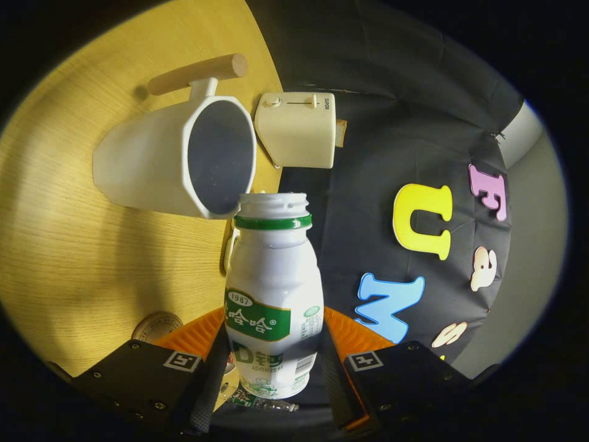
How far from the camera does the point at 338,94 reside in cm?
80.9

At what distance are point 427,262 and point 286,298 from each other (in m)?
0.805

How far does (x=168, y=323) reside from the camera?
0.570 ft

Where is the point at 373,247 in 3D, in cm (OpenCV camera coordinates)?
(28.6, 10.7, 68.2)

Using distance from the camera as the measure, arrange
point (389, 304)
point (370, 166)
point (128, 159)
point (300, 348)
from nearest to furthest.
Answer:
point (128, 159) < point (300, 348) < point (389, 304) < point (370, 166)

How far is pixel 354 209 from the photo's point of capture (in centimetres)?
70.6

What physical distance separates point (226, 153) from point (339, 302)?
2.283 feet

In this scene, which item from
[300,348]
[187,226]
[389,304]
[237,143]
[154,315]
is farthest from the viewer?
[389,304]

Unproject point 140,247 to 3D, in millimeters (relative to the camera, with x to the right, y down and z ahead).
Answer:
(-133, 25, 136)

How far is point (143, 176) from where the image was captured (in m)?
0.069

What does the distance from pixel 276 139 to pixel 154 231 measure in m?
0.314

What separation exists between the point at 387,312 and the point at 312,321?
28.85 inches

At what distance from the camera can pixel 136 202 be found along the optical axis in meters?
0.087

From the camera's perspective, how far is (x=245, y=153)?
0.116 meters

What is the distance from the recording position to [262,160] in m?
0.435

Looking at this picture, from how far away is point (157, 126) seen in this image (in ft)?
0.202

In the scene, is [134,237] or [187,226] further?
[187,226]

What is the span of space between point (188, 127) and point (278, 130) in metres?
0.327

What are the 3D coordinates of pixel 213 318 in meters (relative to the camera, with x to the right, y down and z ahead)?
(-0.052, 0.073, 0.109)

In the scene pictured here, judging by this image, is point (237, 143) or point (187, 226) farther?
point (187, 226)

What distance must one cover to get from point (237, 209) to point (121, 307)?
5.80 inches

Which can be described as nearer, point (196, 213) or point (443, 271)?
point (196, 213)

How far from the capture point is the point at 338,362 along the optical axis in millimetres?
70
